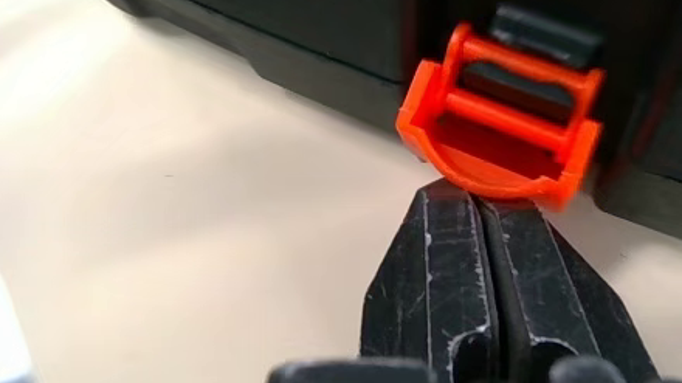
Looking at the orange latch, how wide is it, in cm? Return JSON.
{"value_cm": 3.0}
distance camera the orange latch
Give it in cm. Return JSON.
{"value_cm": 9.4}
